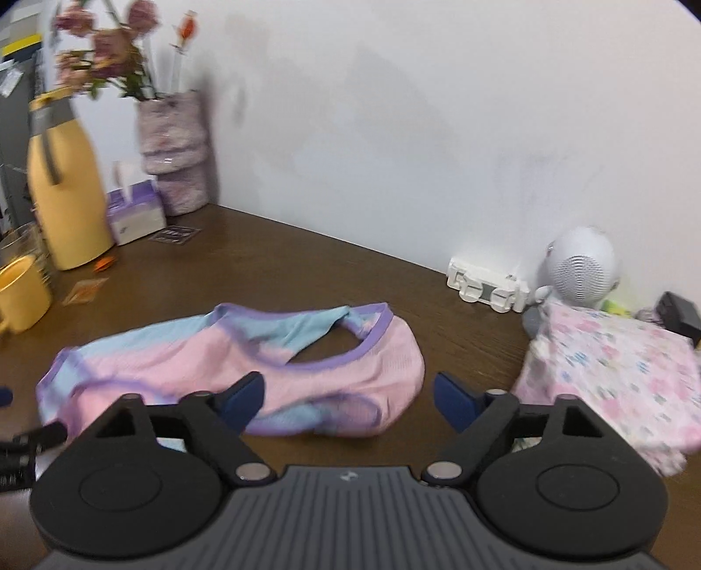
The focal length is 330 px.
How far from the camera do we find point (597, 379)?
6.02 inches

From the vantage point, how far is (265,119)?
0.448 meters

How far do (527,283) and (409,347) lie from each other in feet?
0.630

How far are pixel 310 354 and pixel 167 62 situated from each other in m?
0.647

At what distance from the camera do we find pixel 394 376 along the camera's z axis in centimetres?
25.5

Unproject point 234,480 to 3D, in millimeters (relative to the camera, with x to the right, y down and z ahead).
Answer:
(-22, 34, 52)

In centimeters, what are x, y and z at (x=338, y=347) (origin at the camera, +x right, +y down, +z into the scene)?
(-1.1, 4.6, 30.1)

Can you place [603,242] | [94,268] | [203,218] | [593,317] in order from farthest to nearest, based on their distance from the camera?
1. [203,218]
2. [94,268]
3. [603,242]
4. [593,317]

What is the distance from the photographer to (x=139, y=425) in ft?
0.212

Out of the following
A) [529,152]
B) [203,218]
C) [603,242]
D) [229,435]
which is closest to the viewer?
[229,435]

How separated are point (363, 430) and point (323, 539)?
0.654 feet

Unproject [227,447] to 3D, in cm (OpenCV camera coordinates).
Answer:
(-2.7, 3.3, 6.3)

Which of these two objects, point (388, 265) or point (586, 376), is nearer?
point (586, 376)

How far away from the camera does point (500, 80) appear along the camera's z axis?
0.859 feet

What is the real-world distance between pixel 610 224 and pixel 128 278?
24.27 inches

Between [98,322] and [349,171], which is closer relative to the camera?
[98,322]

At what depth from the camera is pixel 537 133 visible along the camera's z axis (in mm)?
272

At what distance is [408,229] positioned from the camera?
421 mm

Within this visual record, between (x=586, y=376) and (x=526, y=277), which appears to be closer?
(x=586, y=376)

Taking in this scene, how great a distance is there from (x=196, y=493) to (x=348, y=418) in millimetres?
196

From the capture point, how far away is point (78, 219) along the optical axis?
1.229ft

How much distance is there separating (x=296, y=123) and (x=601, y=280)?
433 millimetres

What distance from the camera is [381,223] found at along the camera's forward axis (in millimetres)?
440
